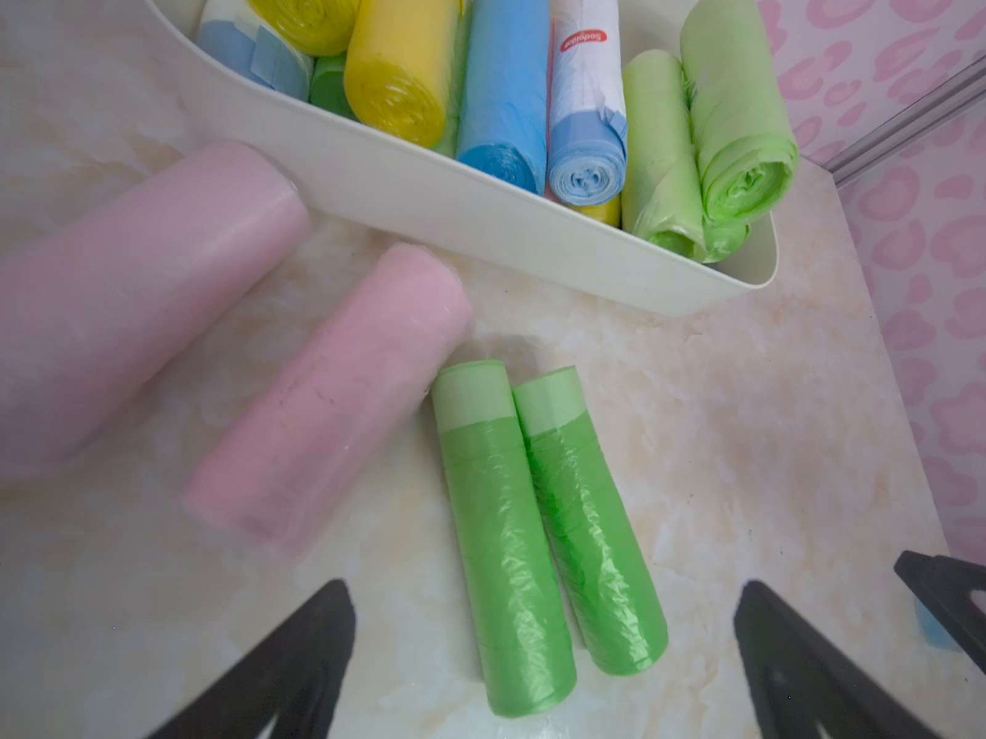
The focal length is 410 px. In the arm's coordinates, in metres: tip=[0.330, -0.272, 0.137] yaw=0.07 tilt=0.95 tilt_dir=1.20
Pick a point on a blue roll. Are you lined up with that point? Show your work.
Blue roll: at (505, 96)
Spot straight below the gripper: (409, 566)
Offset right in the image ≈ 0.003 m
Offset up in the image ≈ 0.196 m
Image right, in the arm's axes = (cos(yaw), sin(yaw)) = (cos(0.07), sin(0.07)) = (0.998, 0.070)
Image up, in the arm's axes = (-sin(yaw), cos(yaw)) = (-0.070, 0.998)
Move = offset right × image right + offset up × image up = 0.003 × (0.998, 0.070) + 0.196 × (-0.070, 0.998) = (-0.011, 0.196) m
New position = tip + move = (0.330, -0.272) + (-0.011, 0.196) = (0.319, -0.076) m
Length of the move = √((-0.011)² + 0.196²) = 0.196 m
Lined up (within 0.02 m)? 0.196 ≥ 0.02, so no
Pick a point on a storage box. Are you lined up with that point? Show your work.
Storage box: at (370, 178)
Spot straight below the gripper: (409, 566)
Offset right in the image ≈ -0.048 m
Offset up in the image ≈ 0.152 m
Image right, in the arm's axes = (cos(yaw), sin(yaw)) = (cos(0.07), sin(0.07)) = (0.998, 0.070)
Image up, in the arm's axes = (-sin(yaw), cos(yaw)) = (-0.070, 0.998)
Move = offset right × image right + offset up × image up = -0.048 × (0.998, 0.070) + 0.152 × (-0.070, 0.998) = (-0.059, 0.148) m
New position = tip + move = (0.330, -0.272) + (-0.059, 0.148) = (0.271, -0.124) m
Length of the move = √((-0.059)² + 0.148²) = 0.159 m
Lined up (within 0.02 m)? 0.159 ≥ 0.02, so no
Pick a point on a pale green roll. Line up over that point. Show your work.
Pale green roll: at (662, 193)
Spot straight below the gripper: (409, 566)
Offset right in the image ≈ 0.098 m
Offset up in the image ≈ 0.181 m
Image right, in the arm's axes = (cos(yaw), sin(yaw)) = (cos(0.07), sin(0.07)) = (0.998, 0.070)
Image up, in the arm's axes = (-sin(yaw), cos(yaw)) = (-0.070, 0.998)
Move = offset right × image right + offset up × image up = 0.098 × (0.998, 0.070) + 0.181 × (-0.070, 0.998) = (0.085, 0.187) m
New position = tip + move = (0.330, -0.272) + (0.085, 0.187) = (0.415, -0.085) m
Length of the move = √(0.085² + 0.187²) = 0.205 m
Lined up before moving (within 0.02 m)? 0.205 ≥ 0.02, so no
